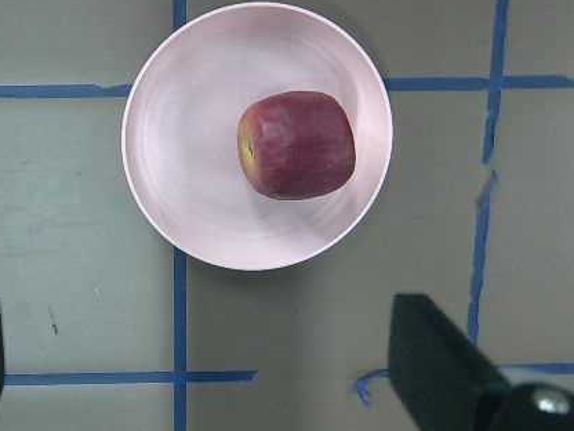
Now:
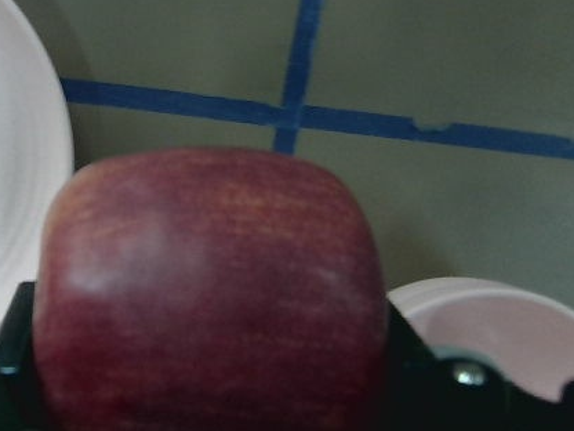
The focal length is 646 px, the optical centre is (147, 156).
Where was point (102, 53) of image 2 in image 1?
[387, 62]
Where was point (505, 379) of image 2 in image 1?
on the gripper
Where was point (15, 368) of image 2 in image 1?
on the gripper
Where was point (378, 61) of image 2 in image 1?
[545, 44]
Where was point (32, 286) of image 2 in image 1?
on the gripper
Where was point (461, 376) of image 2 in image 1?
on the gripper
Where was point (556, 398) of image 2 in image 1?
on the gripper
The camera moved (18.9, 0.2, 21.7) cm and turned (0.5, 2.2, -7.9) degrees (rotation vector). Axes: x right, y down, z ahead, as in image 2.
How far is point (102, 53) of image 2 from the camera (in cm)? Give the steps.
In image 1: (387, 62)
Lens distortion: small
Without the rotation = (387, 62) rotated by (-0.5, -2.2, 7.9) degrees = (369, 101)
Parallax in x = 369 - 102 = 267 px
Pixels from centre = 369 - 147 = 222 px
Depth = (focal length · move right - pixels from centre · move ahead) / parallax = (646 · 18.9 - 222 · 21.7) / 267 = (12209.4 - 4817.4) / 267 = 7392 / 267 = 27.7 cm
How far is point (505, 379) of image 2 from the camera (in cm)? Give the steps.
In image 1: it moves with the camera, so can't triangulate
Depth by eye ≈ 10.7 cm
